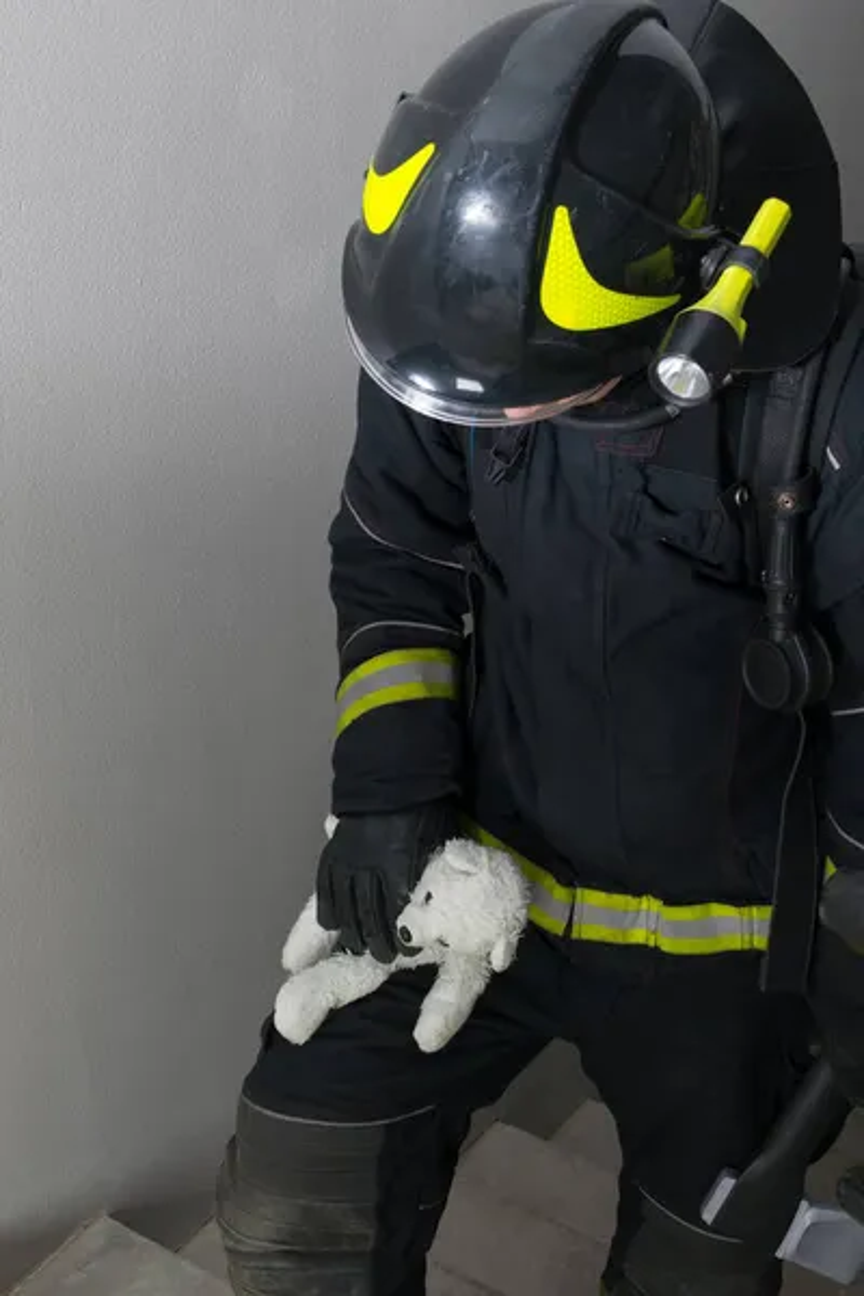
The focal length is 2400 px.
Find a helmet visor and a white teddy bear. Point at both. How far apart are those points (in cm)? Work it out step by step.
Helmet visor: pixel (454, 407), depth ≈ 181.9 cm
White teddy bear: pixel (433, 925), depth ≈ 205.5 cm
Gap across the image ≈ 42.0 cm
Depth gap = 205.5 − 181.9 = 23.6 cm
Straight-line distance = √(gap across the image² + depth gap²) = √(42.0² + 23.6²) = 48.2 cm
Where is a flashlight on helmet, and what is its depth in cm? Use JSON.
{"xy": [718, 316], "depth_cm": 173.5}
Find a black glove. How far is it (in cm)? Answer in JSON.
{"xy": [379, 873], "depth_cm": 209.2}
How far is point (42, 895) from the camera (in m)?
2.370
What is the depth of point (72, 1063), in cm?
247.5
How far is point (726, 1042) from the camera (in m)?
2.074
